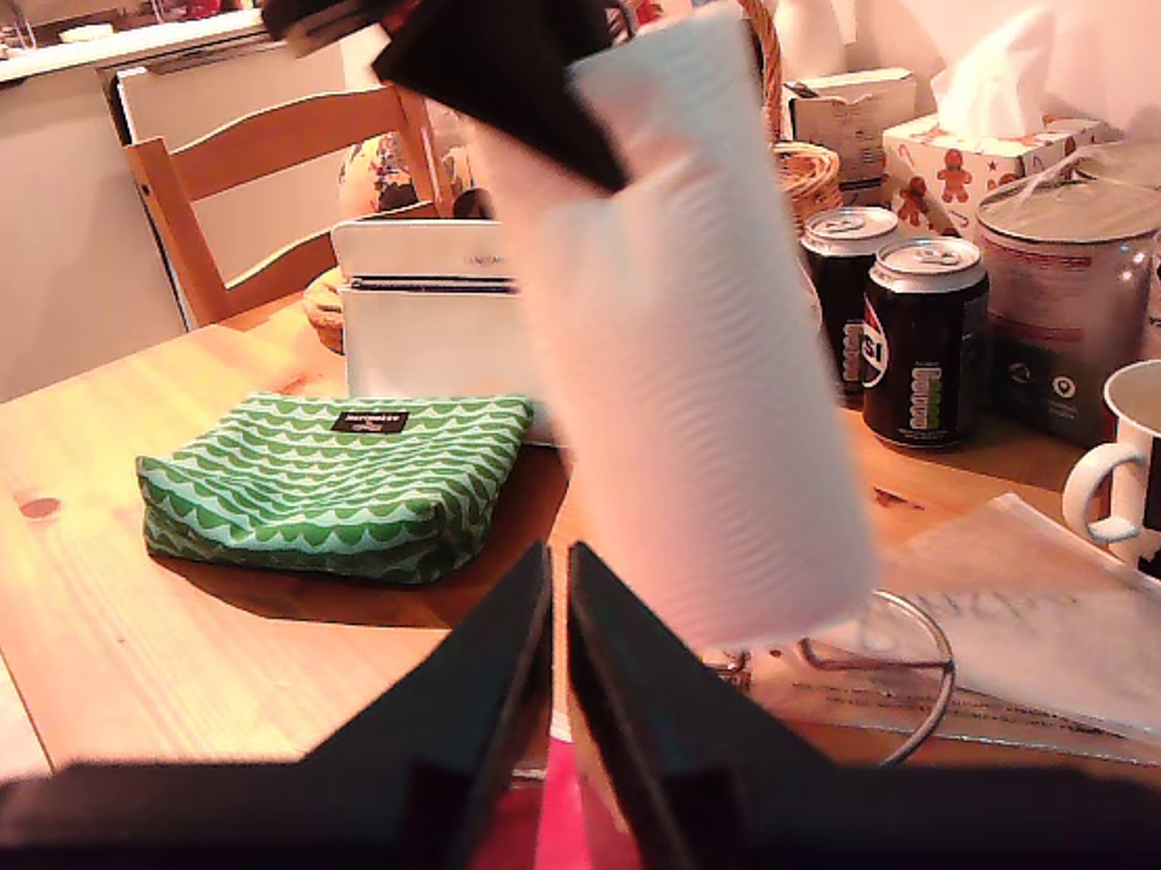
Suppose the image is mirrored top-to-bottom; is the paper towel roll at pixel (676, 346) then positioned lower in it than the mug? Answer in JSON.
Answer: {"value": "yes"}
If some code reports x(the paper towel roll) > x(the mug) for this photo, which way across the image, left or right, does its x-axis run? Answer in JSON.
Answer: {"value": "left"}
Suppose someone pokes the mug so it slides right in the picture; does it go away from the centre or toward the centre of the frame? Answer in JSON.
Answer: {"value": "away from the centre"}
